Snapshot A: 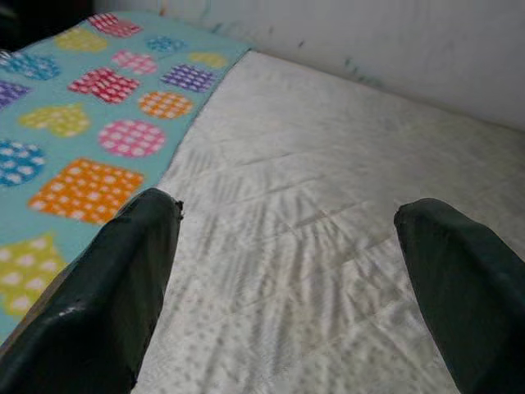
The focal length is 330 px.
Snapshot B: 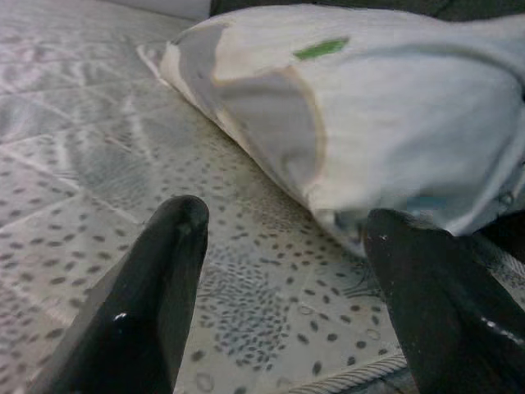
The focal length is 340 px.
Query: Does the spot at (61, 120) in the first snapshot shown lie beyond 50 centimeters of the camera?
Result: yes
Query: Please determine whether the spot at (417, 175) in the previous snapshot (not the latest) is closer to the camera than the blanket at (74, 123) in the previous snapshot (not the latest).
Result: no
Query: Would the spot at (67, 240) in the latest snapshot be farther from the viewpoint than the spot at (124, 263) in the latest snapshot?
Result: yes
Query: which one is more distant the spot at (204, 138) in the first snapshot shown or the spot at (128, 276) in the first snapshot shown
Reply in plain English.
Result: The spot at (204, 138) in the first snapshot shown is the more distant one.
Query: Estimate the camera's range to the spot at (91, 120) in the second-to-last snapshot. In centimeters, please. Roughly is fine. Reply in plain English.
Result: I'd say 70 centimeters.
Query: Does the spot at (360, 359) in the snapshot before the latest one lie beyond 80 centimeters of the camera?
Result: no
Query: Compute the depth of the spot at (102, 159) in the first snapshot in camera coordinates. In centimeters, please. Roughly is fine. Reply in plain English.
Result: The spot at (102, 159) in the first snapshot sits about 63 centimeters away.
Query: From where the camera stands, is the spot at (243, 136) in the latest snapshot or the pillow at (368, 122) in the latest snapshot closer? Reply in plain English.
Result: That would be the pillow at (368, 122) in the latest snapshot.
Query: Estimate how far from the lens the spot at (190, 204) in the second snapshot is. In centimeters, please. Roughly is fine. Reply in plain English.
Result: That's 9 centimeters.
